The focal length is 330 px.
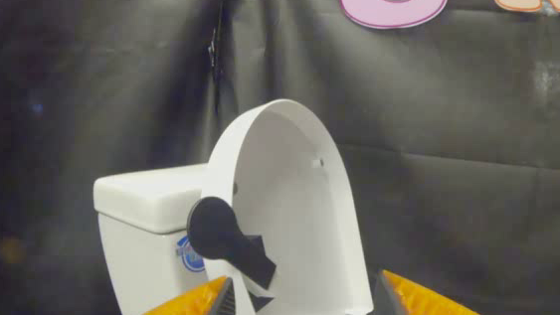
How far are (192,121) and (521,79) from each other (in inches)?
28.96

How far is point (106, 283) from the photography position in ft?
1.713

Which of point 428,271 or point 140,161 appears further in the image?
point 428,271

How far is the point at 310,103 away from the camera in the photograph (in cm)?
81.4

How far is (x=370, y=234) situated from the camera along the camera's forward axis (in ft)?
2.434

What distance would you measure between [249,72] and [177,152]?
11.47 inches

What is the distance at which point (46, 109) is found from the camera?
1.519 ft

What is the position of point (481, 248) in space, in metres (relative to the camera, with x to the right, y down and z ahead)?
(0.443, 0.235, 0.597)

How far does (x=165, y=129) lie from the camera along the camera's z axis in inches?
25.19

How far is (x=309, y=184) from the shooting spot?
0.459m

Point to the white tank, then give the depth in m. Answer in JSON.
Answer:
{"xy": [145, 243], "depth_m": 0.249}

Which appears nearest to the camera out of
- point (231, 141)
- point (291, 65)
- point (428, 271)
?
point (231, 141)

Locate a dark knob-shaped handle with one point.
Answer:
(226,241)

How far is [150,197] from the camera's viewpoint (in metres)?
0.240

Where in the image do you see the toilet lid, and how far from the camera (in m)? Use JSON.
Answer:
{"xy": [297, 224], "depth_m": 0.405}

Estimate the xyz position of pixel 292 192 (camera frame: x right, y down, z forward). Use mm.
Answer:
(16, 51, 410)

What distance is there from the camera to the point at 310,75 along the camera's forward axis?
814 mm

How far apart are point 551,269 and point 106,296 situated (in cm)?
94.6

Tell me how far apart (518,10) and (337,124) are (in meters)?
0.552

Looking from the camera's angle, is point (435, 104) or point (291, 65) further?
point (291, 65)
